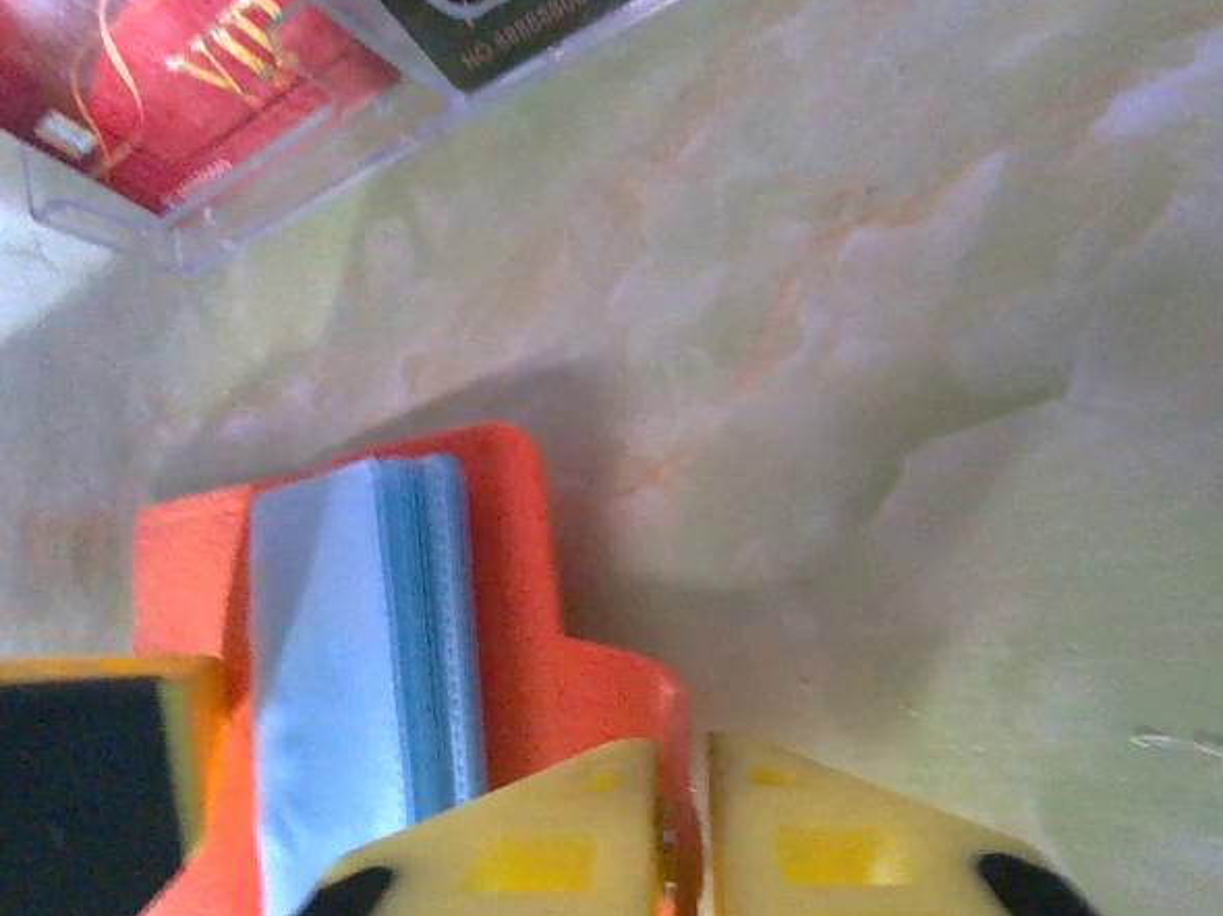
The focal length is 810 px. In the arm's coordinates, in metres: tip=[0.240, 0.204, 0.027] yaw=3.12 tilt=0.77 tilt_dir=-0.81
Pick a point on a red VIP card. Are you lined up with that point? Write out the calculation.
Red VIP card: at (150, 75)
Going straight down, the gripper lands at: (753, 745)
Offset right in the picture ≈ -0.106 m
Offset up in the picture ≈ 0.115 m
Picture right, in the arm's axes = (cos(yaw), sin(yaw)) = (cos(3.12), sin(3.12)) = (-1.000, 0.022)
Picture up, in the arm's axes = (-sin(yaw), cos(yaw)) = (-0.022, -1.000)
Move = offset right × picture right + offset up × picture up = -0.106 × (-1.000, 0.022) + 0.115 × (-0.022, -1.000) = (0.103, -0.117) m
Goal = tip + move = (0.240, 0.204) + (0.103, -0.117) = (0.343, 0.087) m
Length of the move = √(0.103² + (-0.117)²) = 0.156 m
Lined up (within 0.02 m)? 0.156 ≥ 0.02, so no
